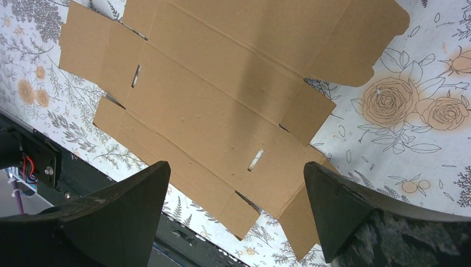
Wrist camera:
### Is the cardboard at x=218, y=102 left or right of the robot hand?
Left.

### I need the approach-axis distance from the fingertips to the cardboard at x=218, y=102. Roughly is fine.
0.11 meters.

